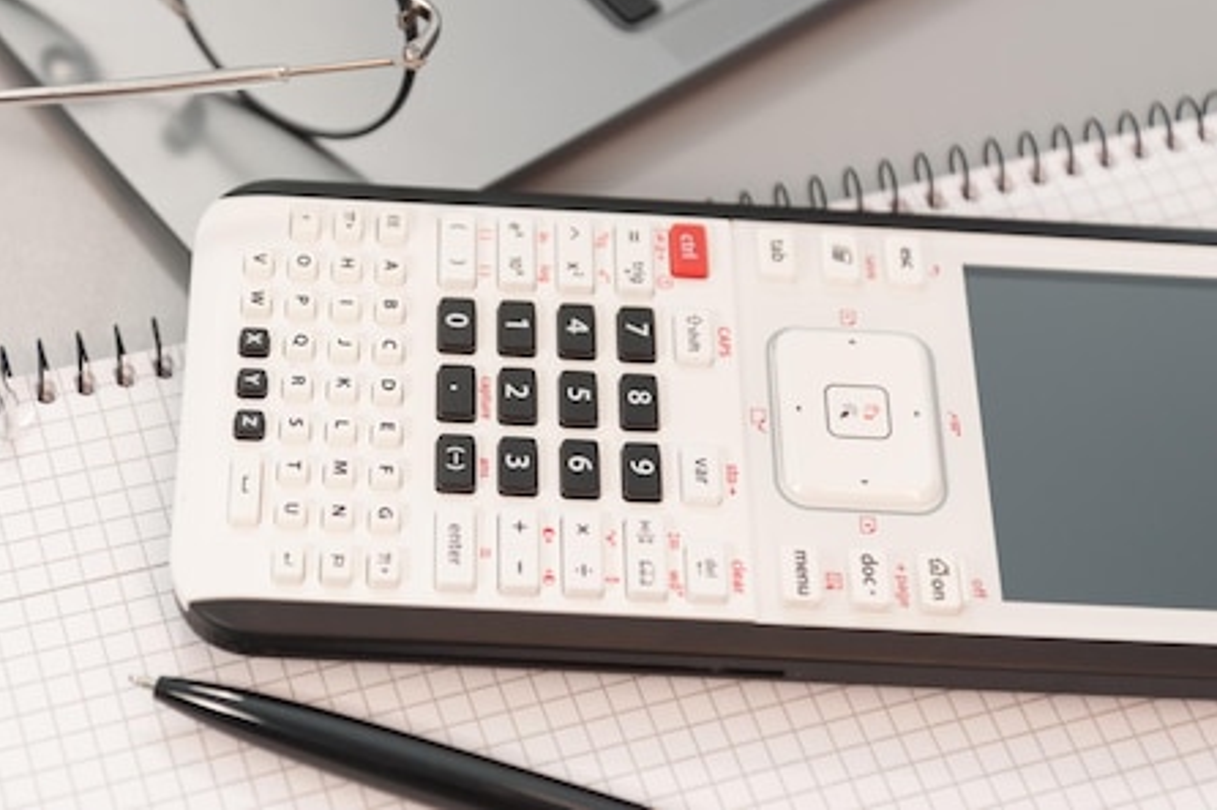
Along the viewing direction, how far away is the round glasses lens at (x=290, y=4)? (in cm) 58.4
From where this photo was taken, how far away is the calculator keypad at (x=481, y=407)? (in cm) 52.1
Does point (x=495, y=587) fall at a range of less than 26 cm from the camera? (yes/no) no
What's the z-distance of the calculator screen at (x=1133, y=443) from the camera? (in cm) 52.6
